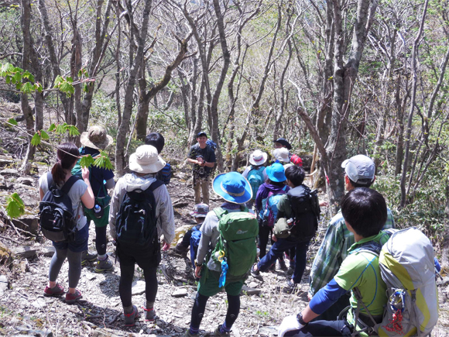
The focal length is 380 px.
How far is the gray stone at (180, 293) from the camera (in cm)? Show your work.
Edges: (171, 293), (187, 293)
Real size ≈ 20.7 cm
Size in pixels = 187 − 171 = 16 px
Depth = focal length × real size / size in pixels = 380 × 20.7 / 16 = 491.6 cm
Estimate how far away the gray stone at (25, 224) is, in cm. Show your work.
Edges: (11, 220), (39, 230)
Real size ≈ 43.6 cm
Size in pixels = √((39 − 11)² + (230 − 220)²) = 30 px
Depth = focal length × real size / size in pixels = 380 × 43.6 / 30 = 552.3 cm
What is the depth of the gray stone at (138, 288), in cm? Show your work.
Edges: (138, 280), (138, 294)
Real size ≈ 18.3 cm
Size in pixels = 294 − 280 = 14 px
Depth = focal length × real size / size in pixels = 380 × 18.3 / 14 = 496.7 cm
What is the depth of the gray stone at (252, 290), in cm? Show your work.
Edges: (241, 288), (260, 293)
Real size ≈ 26.8 cm
Size in pixels = √((260 − 241)² + (293 − 288)²) = 20 px
Depth = focal length × real size / size in pixels = 380 × 26.8 / 20 = 509.2 cm
